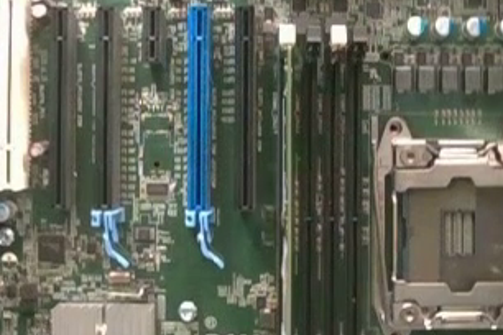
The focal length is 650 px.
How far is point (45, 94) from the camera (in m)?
0.294
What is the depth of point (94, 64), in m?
0.294
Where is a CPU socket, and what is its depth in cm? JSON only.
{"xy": [459, 237], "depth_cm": 29.1}
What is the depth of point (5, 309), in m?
0.293
